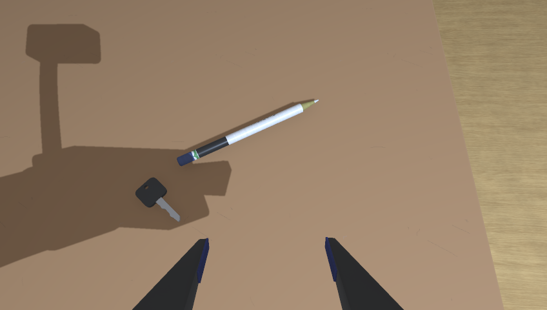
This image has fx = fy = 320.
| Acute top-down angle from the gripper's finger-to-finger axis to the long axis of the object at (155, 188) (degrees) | 43° |
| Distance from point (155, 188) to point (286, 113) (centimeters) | 14 cm |
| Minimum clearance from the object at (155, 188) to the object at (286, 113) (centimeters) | 2 cm |
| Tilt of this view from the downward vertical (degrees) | 29° |
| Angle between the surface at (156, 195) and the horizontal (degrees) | 1° |
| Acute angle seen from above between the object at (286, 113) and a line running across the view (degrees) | 25° |
